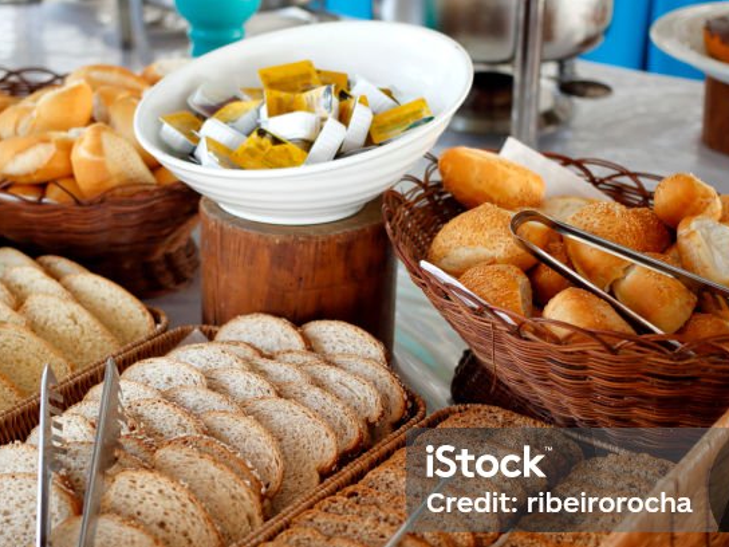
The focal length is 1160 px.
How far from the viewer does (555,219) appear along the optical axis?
1137 millimetres

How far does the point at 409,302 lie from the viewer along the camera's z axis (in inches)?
60.5

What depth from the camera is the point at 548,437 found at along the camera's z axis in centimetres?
103

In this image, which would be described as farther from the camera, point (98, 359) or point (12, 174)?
point (12, 174)

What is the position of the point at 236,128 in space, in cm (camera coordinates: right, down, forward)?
(-14, -16, 125)

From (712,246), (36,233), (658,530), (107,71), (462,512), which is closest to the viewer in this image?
(658,530)

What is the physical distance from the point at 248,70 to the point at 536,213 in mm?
473

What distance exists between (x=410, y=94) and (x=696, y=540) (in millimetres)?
715

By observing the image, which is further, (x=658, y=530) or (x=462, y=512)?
(x=462, y=512)

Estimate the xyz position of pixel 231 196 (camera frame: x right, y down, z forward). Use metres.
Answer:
(-0.14, -0.08, 1.19)

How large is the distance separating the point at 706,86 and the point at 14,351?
4.10ft

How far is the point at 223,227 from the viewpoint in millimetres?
1244

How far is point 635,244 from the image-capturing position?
3.83 ft

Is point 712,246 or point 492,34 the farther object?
point 492,34

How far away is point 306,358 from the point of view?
1147 mm

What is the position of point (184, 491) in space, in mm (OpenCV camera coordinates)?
(-145, 175, 918)

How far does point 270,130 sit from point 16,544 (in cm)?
50

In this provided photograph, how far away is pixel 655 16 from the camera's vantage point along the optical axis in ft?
12.5

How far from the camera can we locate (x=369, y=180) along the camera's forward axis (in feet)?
3.91

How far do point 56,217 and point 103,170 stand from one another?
0.27ft

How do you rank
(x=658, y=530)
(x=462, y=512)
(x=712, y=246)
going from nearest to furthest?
1. (x=658, y=530)
2. (x=462, y=512)
3. (x=712, y=246)

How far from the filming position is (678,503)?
76cm

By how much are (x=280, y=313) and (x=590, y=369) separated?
1.37 ft
